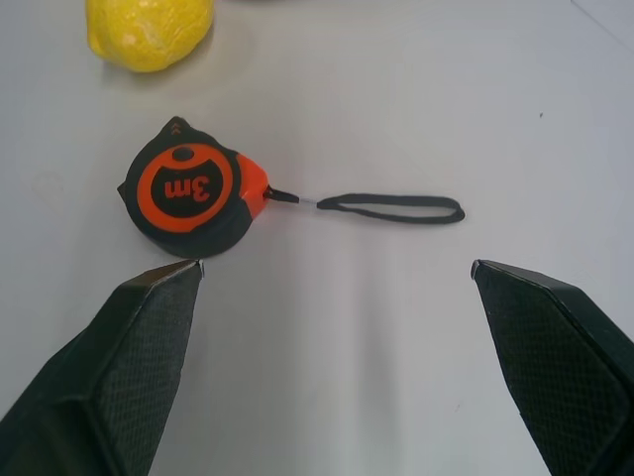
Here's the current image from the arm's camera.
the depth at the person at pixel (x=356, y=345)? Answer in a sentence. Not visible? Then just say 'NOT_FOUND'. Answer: NOT_FOUND
